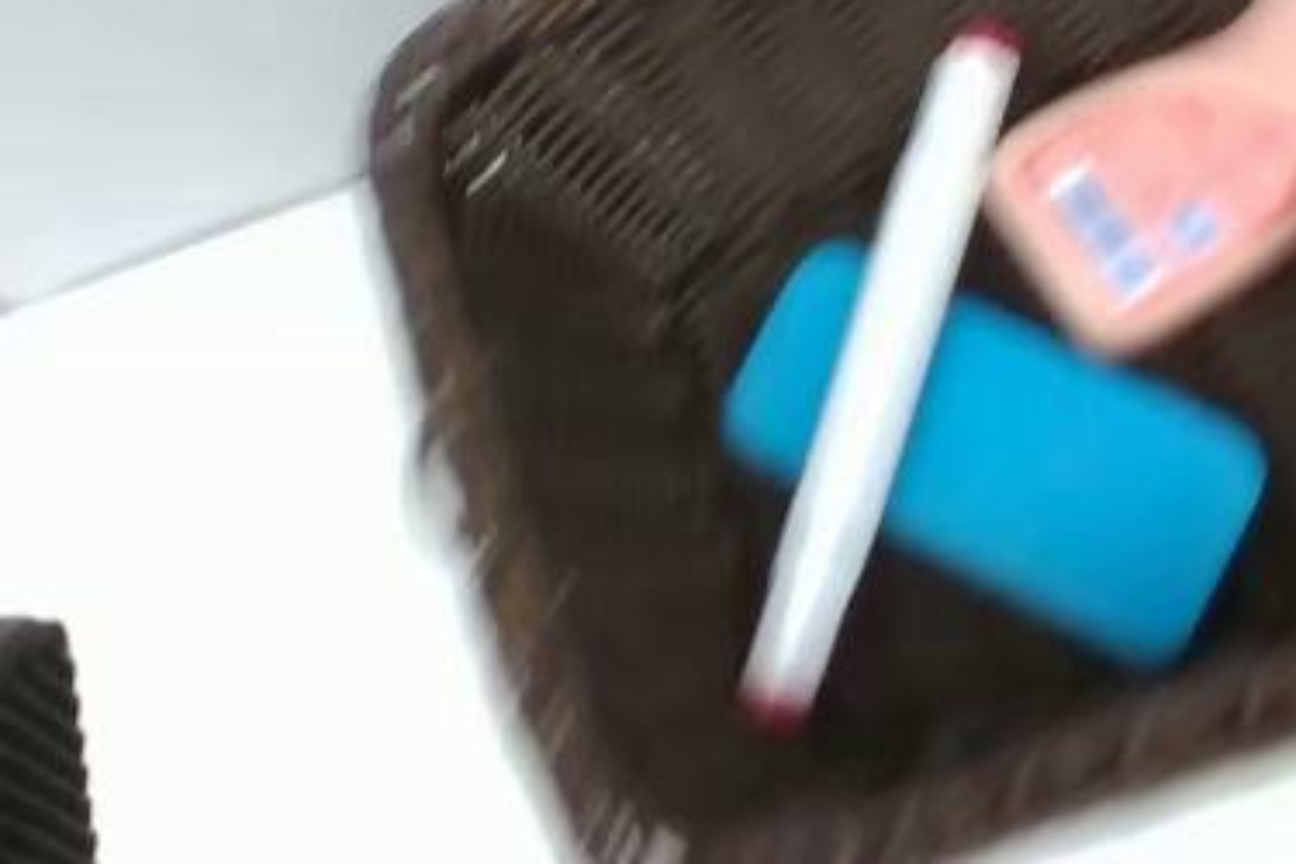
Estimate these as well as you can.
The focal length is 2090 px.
<question>How long is it, the marker? A rough figure will do.</question>
<answer>0.15 m.</answer>
<question>Tell me the width of the marker in the real world. A rough figure will do.</question>
<answer>0.02 m.</answer>
<question>Tell me how far into the scene the pink bottle sits, measured from the camera. A rough figure will do.</question>
<answer>0.43 m.</answer>
<question>Estimate the true distance between the marker at (883, 371) and the blue oblong block at (1048, 509). A rough figure will do.</question>
<answer>0.04 m.</answer>
<question>Give me the depth of the blue oblong block. A rough figure will do.</question>
<answer>0.43 m.</answer>
